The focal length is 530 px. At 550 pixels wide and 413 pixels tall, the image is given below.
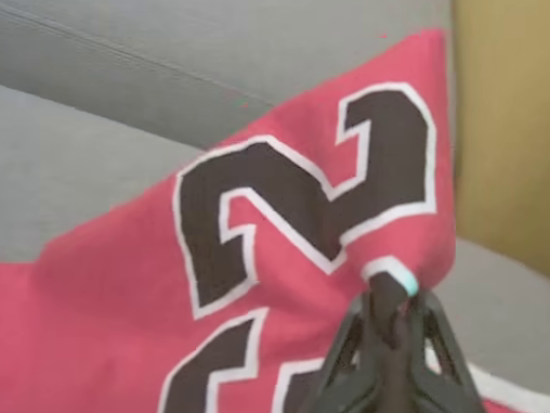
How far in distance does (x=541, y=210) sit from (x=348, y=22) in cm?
29.2

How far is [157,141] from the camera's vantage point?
365mm

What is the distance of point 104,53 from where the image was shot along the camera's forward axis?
471 millimetres

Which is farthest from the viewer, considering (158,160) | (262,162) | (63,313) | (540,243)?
(540,243)

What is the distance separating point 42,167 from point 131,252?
0.592ft

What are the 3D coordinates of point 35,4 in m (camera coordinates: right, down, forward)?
(-0.183, -0.156, 0.478)

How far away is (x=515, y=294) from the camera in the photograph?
36.9cm

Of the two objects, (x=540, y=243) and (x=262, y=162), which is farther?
(x=540, y=243)

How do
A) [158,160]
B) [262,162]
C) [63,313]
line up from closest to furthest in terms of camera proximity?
[262,162] < [63,313] < [158,160]

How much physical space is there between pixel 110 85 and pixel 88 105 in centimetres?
2.5

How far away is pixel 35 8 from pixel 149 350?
0.404 m

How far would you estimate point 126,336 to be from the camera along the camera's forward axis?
0.166 m

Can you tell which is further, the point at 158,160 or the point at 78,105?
the point at 78,105

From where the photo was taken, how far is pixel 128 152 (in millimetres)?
349

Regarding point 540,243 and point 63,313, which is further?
point 540,243

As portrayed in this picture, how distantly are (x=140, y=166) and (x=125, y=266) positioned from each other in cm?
18.3

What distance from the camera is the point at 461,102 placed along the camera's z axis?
0.589m

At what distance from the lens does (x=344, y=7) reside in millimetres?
600

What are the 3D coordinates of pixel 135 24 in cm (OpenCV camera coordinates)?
(-11.0, -14.8, 48.6)

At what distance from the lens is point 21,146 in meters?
0.330

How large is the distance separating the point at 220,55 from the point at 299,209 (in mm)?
392

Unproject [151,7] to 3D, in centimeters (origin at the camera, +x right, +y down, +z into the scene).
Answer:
(-10.1, -16.7, 50.1)

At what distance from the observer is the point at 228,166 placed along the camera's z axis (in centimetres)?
13.6
